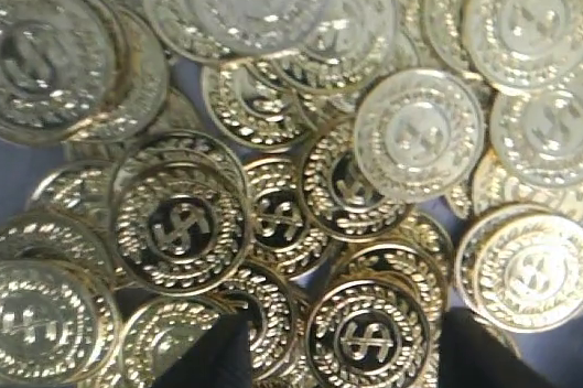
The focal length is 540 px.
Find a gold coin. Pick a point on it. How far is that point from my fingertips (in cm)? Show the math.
Where the fingertips would meet: at (345, 354), depth ≈ 12.0 cm
Gold coin: at (537, 267), depth ≈ 14.7 cm
Ahead = object depth - fingertip depth = 14.7 - 12.0 = 2.7 cm
Right of the fingertips ≈ 5.2 cm
Down from the fingertips ≈ -1.6 cm
Total distance = √(ahead² + right² + down²) = √(2.7² + 5.2² + (-1.6)²) = 6.1 cm
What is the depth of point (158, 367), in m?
0.14
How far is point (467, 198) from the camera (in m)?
0.14
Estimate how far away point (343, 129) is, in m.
0.14
